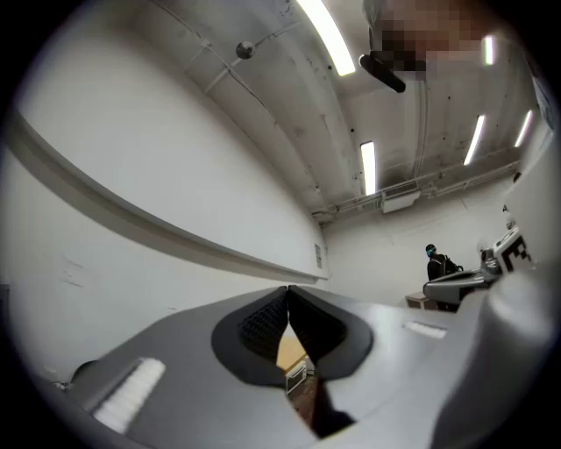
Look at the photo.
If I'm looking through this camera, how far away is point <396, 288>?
I'd say 2276 mm.
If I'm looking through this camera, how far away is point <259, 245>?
I'd say 1305 mm.
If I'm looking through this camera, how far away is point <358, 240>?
I'd say 3221 mm.
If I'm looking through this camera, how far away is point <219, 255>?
I'd say 1050 mm.
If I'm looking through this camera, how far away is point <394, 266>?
I'd say 2493 mm.
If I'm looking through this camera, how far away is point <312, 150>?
I'd say 2091 mm.
